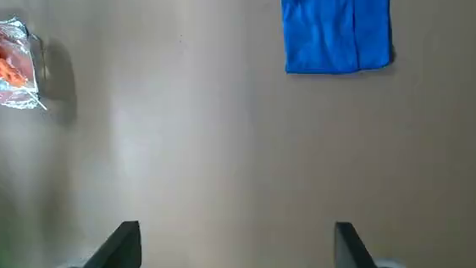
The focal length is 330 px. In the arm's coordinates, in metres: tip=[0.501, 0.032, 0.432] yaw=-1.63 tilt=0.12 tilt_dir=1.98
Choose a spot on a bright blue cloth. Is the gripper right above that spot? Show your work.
Bright blue cloth: at (336, 21)
Spot straight below the gripper: (279, 100)
Offset right in the picture ≈ 0.092 m
Offset up in the picture ≈ 0.130 m
Picture right, in the arm's axes = (cos(yaw), sin(yaw)) = (cos(-1.63), sin(-1.63)) = (-0.059, -0.998)
Picture up, in the arm's axes = (-sin(yaw), cos(yaw)) = (0.998, -0.059)
Move = offset right × picture right + offset up × picture up = 0.092 × (-0.059, -0.998) + 0.130 × (0.998, -0.059) = (0.124, -0.099) m
Goal = tip + move = (0.501, 0.032) + (0.124, -0.099) = (0.625, -0.067) m
Distance to move = √(0.124² + (-0.099)²) = 0.159 m
Lined up (within 0.02 m)? 0.159 ≥ 0.02, so no
